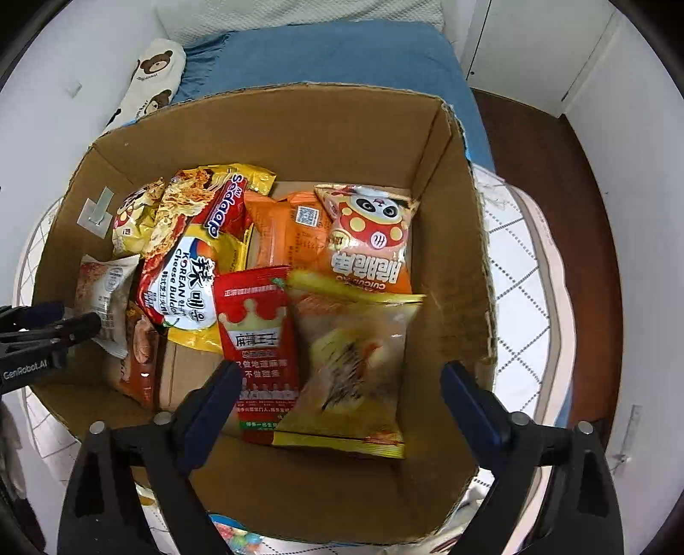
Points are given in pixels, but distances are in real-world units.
Straight-line distance, point (159, 188) to point (148, 385): 18.3 cm.
In camera coordinates, point (159, 188) has a depth of 19.7 cm.
From where the picture was taken, point (209, 250) is about 18.0 cm away.
Between point (148, 385) and point (384, 91), the object deeper in the scene is point (148, 385).
The camera depth at point (400, 480) is 13.9 cm.
The segment joining point (400, 480) and point (368, 325) has a length of 11.0 cm.
The camera sees point (426, 407) at a depth of 13.7 cm.
